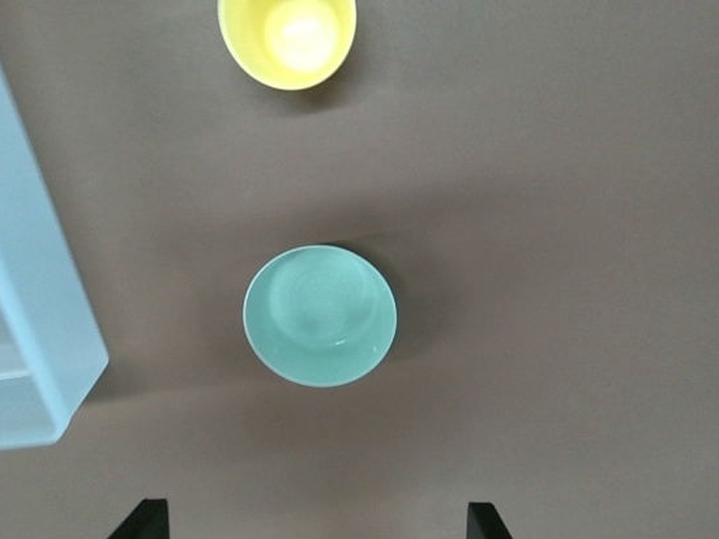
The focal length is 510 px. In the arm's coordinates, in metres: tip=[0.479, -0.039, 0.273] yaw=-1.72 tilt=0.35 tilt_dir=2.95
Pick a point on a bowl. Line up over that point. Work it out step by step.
Bowl: at (320, 313)
Where the gripper would land: (343, 251)
Gap right in the image ≈ -0.022 m
Gap up in the image ≈ -0.056 m
Image right, in the arm's axes = (cos(yaw), sin(yaw)) = (cos(-1.72), sin(-1.72)) = (-0.149, -0.989)
Image up, in the arm's axes = (-sin(yaw), cos(yaw)) = (0.989, -0.149)
Move = gap right * image right + gap up * image up = -0.022 * (-0.149, -0.989) + (-0.056) * (0.989, -0.149) = (-0.052, 0.030) m
Goal = tip + move = (0.479, -0.039) + (-0.052, 0.030) = (0.427, -0.009) m
Length of the move = sqrt((-0.052)^2 + 0.030^2) = 0.060 m
Lined up before the move (within 0.02 m)? 0.060 >= 0.02, so no
